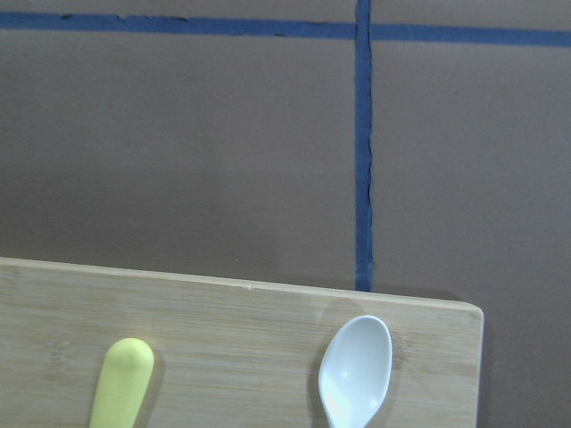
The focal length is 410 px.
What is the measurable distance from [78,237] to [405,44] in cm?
20.7

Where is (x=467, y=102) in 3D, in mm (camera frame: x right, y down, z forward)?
(102, -64, 233)

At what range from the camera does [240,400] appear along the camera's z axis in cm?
20.0

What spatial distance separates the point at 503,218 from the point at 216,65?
0.590 feet

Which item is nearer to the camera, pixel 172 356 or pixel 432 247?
pixel 172 356

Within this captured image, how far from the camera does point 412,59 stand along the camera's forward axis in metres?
0.23

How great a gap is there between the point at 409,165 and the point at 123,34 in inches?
6.81

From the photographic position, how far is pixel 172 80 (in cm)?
22.7

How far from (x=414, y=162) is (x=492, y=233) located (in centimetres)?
5.8

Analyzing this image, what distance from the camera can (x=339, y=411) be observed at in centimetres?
19.1

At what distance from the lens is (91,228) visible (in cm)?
22.0

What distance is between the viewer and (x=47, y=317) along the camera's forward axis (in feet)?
0.65

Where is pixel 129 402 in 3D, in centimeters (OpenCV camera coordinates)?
(-7.2, 8.6, 19.0)

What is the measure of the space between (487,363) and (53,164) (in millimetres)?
257

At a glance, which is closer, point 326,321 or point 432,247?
point 326,321

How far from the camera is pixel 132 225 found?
0.725 feet

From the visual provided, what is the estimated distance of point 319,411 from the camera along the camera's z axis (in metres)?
0.20

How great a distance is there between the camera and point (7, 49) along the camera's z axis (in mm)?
225

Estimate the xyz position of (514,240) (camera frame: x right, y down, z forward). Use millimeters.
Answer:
(126, 13, 229)

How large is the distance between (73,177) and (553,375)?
0.28 metres

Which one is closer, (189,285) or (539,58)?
(189,285)
